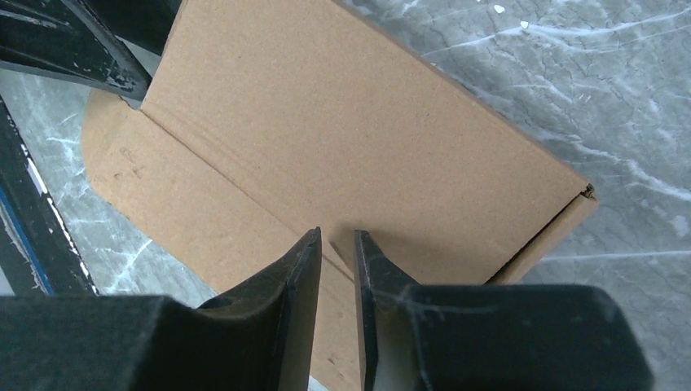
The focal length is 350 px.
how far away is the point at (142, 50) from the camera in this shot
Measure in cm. Around 21.3 cm
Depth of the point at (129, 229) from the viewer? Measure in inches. Around 10.9 in
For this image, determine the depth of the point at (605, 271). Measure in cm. Around 16.1 cm
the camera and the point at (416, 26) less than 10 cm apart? No
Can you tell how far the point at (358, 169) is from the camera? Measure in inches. Around 5.7 in
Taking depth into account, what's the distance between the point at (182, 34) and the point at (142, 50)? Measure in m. Around 0.078 m
